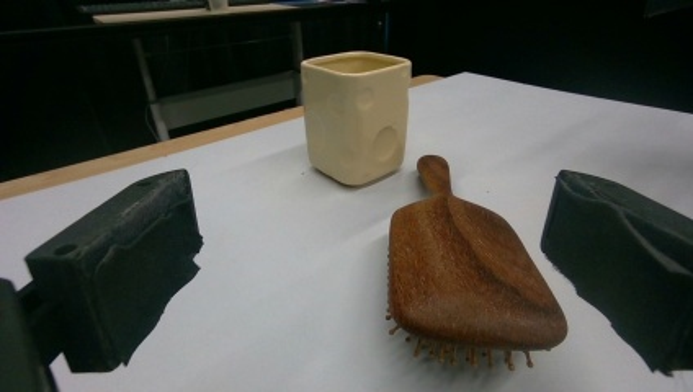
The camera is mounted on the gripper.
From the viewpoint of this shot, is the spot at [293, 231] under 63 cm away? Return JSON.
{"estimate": true}
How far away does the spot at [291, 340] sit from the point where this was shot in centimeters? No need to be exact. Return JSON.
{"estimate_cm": 20}
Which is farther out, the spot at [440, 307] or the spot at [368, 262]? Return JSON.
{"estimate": "spot at [368, 262]"}
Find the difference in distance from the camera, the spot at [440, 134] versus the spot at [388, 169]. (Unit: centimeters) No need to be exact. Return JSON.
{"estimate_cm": 11}
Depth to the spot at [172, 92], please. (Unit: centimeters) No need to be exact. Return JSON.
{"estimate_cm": 168}
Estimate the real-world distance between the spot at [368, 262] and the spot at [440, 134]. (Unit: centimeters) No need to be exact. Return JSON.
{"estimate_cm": 26}
